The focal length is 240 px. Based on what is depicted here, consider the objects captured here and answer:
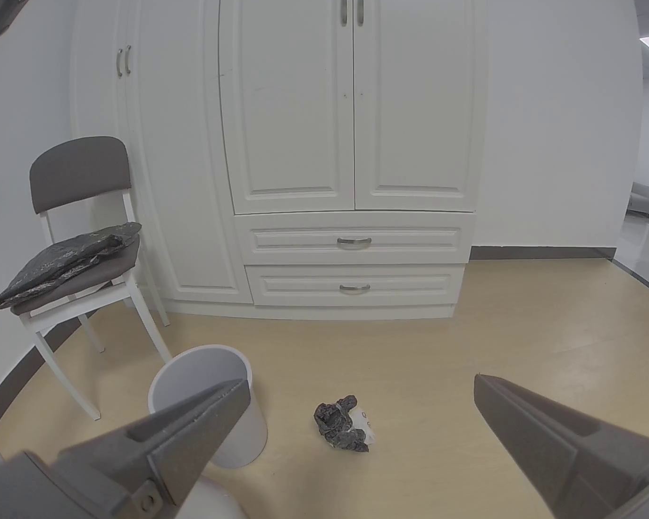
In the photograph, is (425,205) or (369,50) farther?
(425,205)

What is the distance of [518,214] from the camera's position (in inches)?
46.54

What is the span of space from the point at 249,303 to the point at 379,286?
1.698 feet

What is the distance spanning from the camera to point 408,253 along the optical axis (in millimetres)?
773

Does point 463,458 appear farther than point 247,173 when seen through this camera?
No

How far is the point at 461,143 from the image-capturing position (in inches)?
23.97

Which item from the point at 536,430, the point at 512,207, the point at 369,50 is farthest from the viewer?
the point at 512,207

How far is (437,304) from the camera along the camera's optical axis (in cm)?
86.8

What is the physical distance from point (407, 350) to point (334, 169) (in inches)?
25.26

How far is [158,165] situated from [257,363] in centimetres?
76.5

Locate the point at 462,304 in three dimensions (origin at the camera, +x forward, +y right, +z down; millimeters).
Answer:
(970, 612, 201)

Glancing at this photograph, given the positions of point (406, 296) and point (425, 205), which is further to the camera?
point (406, 296)

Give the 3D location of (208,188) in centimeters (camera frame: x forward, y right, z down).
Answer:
(76.7, -38.8, -23.5)

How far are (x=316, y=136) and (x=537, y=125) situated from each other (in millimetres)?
1291

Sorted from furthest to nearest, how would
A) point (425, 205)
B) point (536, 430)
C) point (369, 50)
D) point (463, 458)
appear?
point (425, 205)
point (369, 50)
point (463, 458)
point (536, 430)

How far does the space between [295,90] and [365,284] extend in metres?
0.66

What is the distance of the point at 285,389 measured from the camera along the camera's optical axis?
68.8 centimetres

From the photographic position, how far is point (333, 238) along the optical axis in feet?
2.57

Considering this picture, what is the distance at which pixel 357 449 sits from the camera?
0.44 m

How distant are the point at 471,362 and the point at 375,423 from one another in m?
0.39

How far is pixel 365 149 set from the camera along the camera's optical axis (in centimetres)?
66.3

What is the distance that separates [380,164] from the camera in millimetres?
676

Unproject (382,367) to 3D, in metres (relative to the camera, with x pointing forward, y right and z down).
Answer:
(0.733, 0.180, 0.349)
